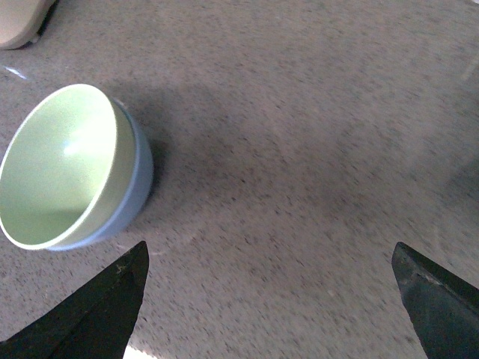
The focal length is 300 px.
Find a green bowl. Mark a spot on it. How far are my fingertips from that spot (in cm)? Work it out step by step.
Where the fingertips would meet: pixel (263, 250), depth ≈ 10.0 cm
Green bowl: pixel (69, 161), depth ≈ 29.0 cm
Ahead = object depth - fingertip depth = 29.0 - 10.0 = 19.0 cm
Right of the fingertips ≈ -17.5 cm
Down from the fingertips ≈ -4.4 cm
Total distance = sqrt(ahead^2 + right^2 + down^2) = sqrt(19.0^2 + (-17.5)^2 + (-4.4)^2) = 26.2 cm
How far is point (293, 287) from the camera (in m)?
0.226
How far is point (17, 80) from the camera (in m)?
0.400
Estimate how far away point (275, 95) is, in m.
0.273
